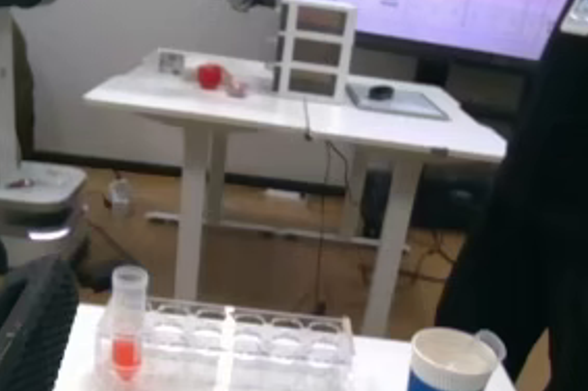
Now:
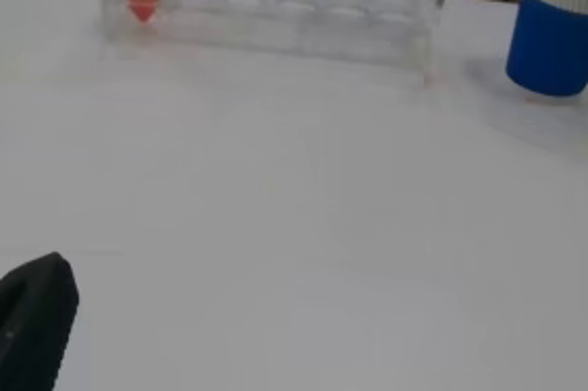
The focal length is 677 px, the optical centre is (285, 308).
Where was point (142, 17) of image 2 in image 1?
[125, 378]
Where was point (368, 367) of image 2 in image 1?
out of view
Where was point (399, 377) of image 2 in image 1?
out of view
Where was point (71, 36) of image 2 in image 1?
out of view
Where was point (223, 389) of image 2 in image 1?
out of view
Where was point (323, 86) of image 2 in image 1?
out of view
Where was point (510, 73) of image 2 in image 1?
out of view
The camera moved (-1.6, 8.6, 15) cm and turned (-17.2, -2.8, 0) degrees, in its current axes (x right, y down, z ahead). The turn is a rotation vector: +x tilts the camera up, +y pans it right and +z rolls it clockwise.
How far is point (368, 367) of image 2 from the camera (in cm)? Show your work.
Match in image 1: out of view, so can't triangulate
Depth: about 29.1 cm
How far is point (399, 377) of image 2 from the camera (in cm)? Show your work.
Match in image 1: out of view, so can't triangulate
Depth: about 28.9 cm
